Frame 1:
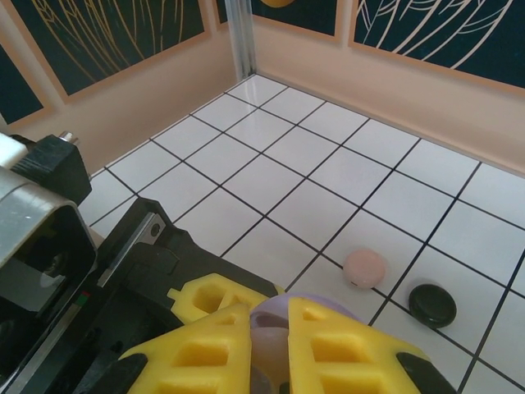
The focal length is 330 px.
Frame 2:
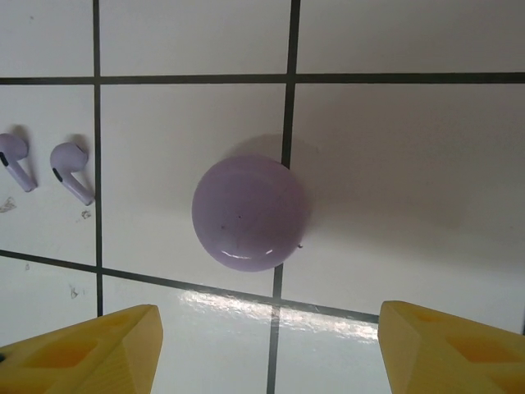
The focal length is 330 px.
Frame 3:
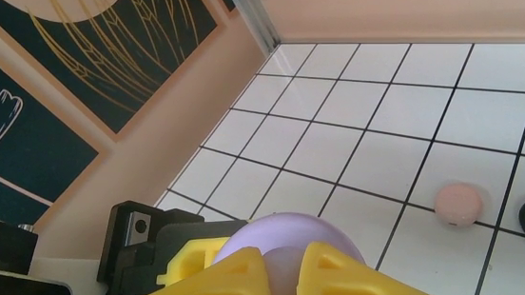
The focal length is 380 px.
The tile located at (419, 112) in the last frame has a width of nine centimetres.
